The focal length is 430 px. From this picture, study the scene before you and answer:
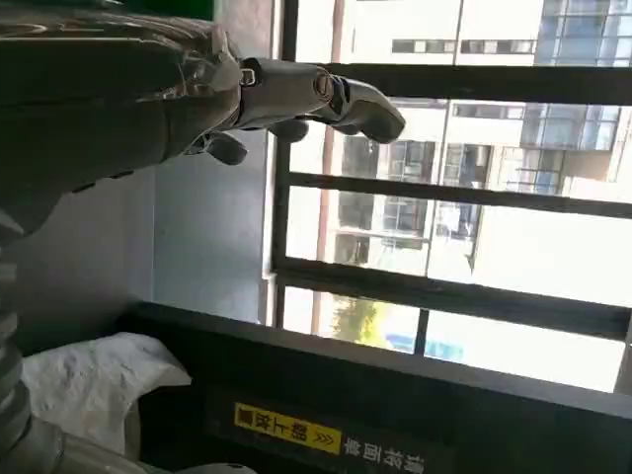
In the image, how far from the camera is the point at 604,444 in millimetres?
260

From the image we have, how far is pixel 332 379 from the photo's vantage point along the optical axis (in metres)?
0.32

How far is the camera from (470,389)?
11.15 inches

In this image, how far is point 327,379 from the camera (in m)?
0.32

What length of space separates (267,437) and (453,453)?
14.2 cm

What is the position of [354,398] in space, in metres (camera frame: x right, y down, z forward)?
(0.028, 0.119, 0.311)

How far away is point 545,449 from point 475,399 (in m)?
0.05

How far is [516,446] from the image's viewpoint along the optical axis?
276mm

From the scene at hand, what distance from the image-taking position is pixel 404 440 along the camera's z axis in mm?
300

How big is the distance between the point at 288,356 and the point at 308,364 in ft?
0.06

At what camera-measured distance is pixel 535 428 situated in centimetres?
27.2

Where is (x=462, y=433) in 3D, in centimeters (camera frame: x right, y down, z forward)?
(9.9, 13.2, 28.7)

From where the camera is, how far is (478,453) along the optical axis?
0.28m

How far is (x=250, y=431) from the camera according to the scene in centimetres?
34.1

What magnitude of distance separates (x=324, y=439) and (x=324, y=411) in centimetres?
2.3

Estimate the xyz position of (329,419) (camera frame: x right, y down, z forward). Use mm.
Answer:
(10, 137, 318)
